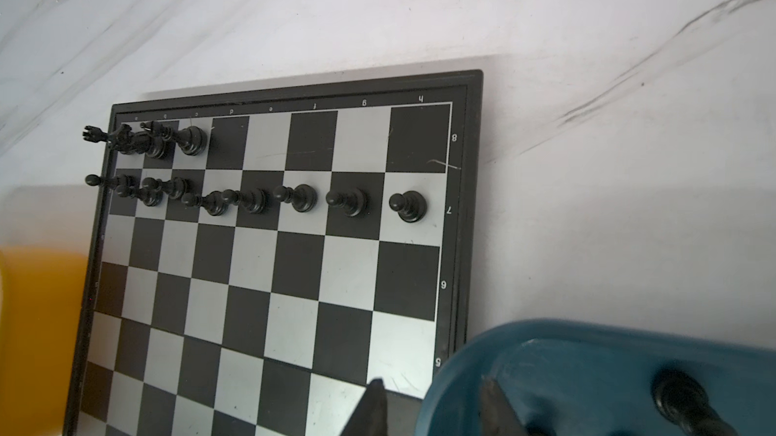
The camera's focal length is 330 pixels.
**Question:** After spinning the image half a turn, is the board at (247, 316) on the left-hand side?
A. no
B. yes
**Answer:** A

**Question:** For someone standing behind the camera and looking the same way, is the board at (247, 316) to their right or left?
A. left
B. right
**Answer:** A

